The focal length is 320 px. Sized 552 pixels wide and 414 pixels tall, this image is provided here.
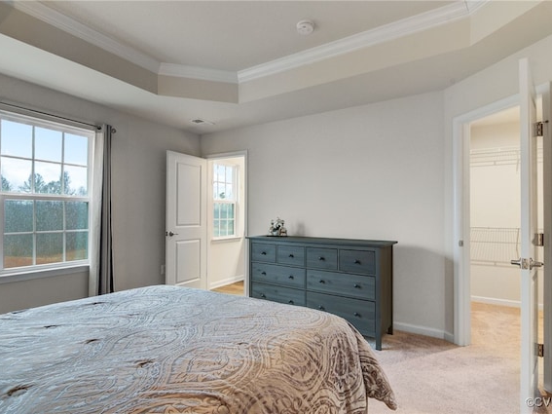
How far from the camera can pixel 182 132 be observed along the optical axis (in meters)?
4.62

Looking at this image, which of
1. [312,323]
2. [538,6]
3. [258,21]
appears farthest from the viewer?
[258,21]

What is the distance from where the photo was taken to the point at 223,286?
17.9ft

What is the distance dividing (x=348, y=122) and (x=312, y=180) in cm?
79

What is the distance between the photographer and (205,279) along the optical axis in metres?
4.73

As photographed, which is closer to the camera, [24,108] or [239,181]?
[24,108]

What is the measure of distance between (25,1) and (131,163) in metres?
1.94

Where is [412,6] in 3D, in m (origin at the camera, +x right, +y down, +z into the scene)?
(0.98, -1.45, 2.32)

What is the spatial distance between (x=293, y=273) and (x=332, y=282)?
446 mm

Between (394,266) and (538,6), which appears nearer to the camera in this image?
(538,6)

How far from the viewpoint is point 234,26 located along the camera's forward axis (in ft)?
8.29

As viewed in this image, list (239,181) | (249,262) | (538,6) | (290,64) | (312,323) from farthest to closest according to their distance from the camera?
(239,181)
(249,262)
(290,64)
(538,6)
(312,323)

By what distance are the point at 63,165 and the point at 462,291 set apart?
410 centimetres

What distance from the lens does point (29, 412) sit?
2.69 ft

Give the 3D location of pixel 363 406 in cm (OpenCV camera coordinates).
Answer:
(40, 90, 146)

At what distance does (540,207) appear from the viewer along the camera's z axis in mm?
3827

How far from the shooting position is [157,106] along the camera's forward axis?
3.59m

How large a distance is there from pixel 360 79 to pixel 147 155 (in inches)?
108

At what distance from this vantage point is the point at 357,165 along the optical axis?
3.61m

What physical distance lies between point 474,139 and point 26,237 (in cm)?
548

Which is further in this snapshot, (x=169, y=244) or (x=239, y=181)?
(x=239, y=181)

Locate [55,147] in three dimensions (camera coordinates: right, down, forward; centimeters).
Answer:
(-223, -60, 324)

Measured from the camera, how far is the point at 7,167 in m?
2.87
